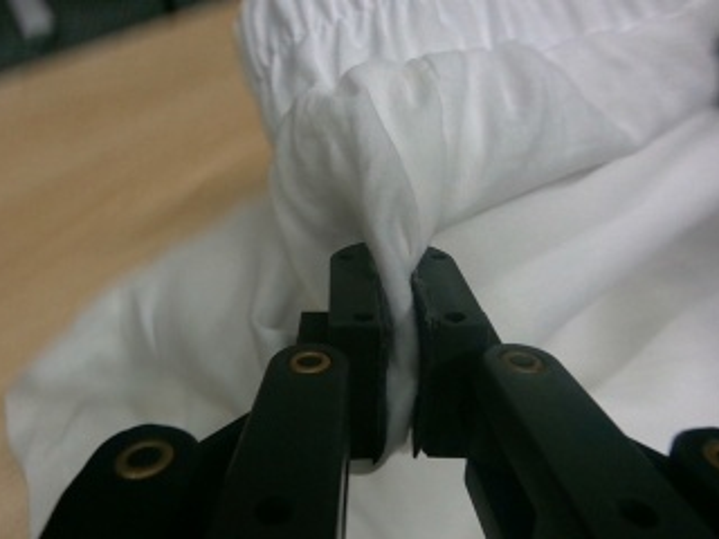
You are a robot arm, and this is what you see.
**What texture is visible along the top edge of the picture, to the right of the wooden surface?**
The material there is gathered into many small, closely spaced puckers.

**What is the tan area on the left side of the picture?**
It is a surface with a wood-like appearance, such as a tabletop.

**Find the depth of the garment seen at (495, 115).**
About 5.2 inches.

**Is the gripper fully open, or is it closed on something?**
Closed on something

